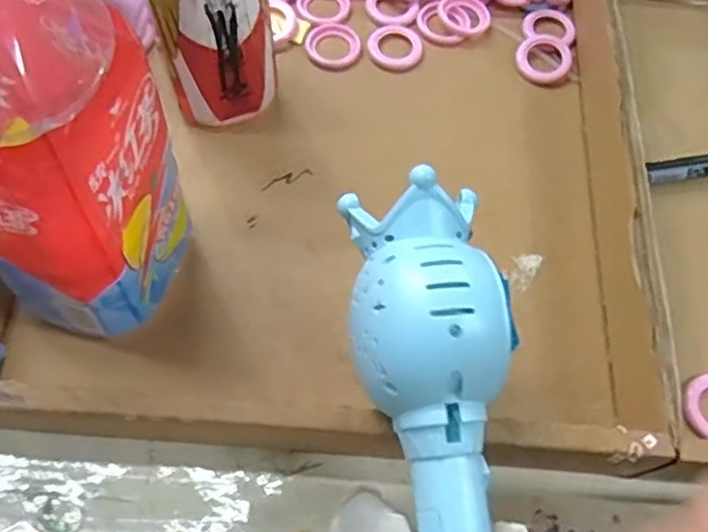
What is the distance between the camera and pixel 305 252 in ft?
1.322

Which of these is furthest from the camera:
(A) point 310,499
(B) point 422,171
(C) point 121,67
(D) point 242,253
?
(D) point 242,253

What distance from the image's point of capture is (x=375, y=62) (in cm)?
47.3

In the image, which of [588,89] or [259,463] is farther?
[588,89]

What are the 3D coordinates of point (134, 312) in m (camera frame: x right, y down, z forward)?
(-0.111, 0.023, 0.350)

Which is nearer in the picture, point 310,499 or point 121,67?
point 121,67

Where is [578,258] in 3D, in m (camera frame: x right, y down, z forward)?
(0.135, -0.005, 0.416)

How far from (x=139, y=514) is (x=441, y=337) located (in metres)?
0.186

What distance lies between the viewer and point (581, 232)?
16.65 inches

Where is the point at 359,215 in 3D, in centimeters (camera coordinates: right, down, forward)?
(0.3, -2.2, 30.8)

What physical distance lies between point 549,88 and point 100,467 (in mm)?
363

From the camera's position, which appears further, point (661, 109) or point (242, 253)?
point (661, 109)

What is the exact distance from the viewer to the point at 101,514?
0.342m

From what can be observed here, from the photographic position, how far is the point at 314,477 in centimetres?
35.6

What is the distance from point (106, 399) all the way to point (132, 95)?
13.3 cm

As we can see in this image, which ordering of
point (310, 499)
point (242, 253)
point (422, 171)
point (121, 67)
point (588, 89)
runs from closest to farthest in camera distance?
point (121, 67)
point (422, 171)
point (310, 499)
point (242, 253)
point (588, 89)

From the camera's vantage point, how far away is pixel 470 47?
0.482 m

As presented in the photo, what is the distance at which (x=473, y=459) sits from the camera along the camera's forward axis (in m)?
0.281

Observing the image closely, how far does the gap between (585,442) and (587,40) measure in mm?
287

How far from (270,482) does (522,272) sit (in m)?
0.186

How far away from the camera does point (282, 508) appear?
1.148ft

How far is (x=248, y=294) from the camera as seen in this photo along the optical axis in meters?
0.391
